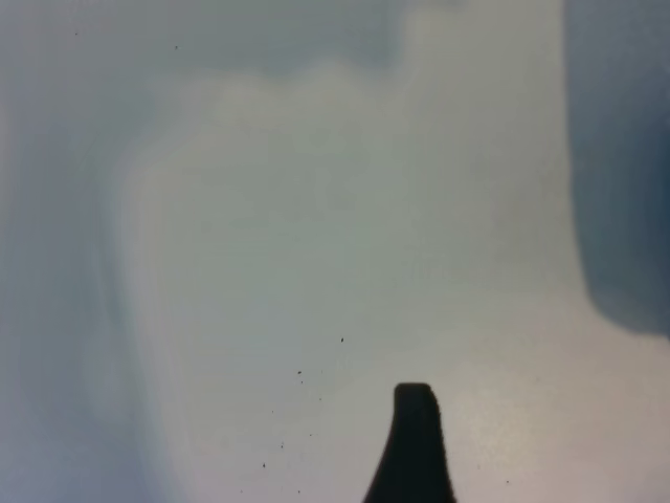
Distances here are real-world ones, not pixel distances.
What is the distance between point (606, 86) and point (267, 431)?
0.22 m

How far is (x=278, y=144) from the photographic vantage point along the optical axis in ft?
0.82

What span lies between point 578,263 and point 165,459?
0.22 m

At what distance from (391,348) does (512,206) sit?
85mm

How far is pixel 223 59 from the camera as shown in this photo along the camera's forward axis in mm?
249

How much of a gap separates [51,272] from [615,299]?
10.58 inches

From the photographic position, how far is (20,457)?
0.944 ft

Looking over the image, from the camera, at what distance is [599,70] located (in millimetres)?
232

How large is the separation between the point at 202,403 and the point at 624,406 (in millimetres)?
199

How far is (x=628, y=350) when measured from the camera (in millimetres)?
243

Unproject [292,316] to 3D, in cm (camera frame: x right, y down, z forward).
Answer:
(-2.3, 3.8, 25.9)

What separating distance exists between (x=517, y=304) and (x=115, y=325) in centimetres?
19.6

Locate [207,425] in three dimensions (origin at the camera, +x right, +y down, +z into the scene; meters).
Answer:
(-0.067, 0.095, 0.273)

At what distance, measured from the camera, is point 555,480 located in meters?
0.25

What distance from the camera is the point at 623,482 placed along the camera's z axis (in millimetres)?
249

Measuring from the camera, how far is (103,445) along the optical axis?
11.12 inches

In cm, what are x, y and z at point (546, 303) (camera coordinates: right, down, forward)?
(9.2, 2.9, 24.3)

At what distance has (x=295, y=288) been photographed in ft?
0.84
